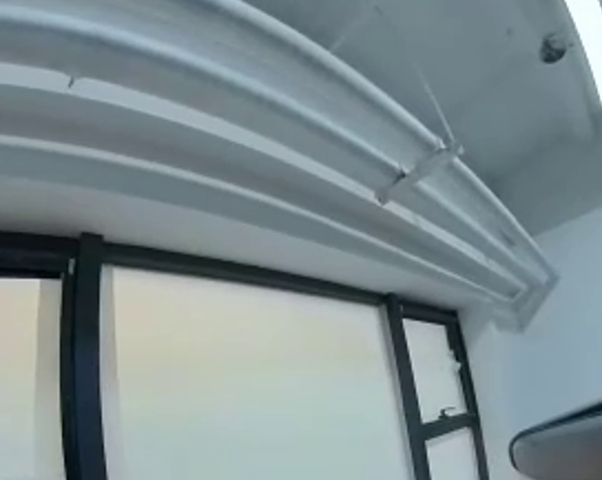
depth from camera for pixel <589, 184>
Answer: 2.751 m
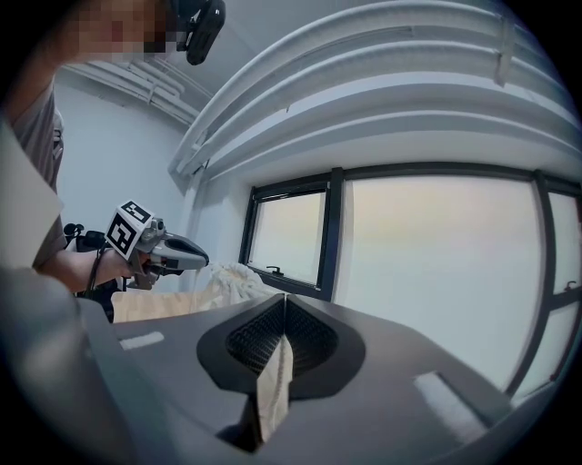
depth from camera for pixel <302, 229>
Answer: 1.072 m
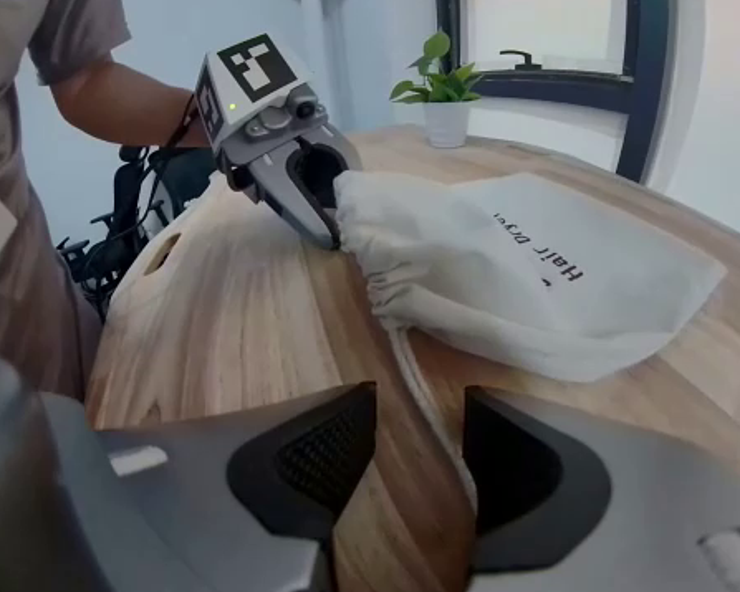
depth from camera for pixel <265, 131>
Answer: 0.185 m
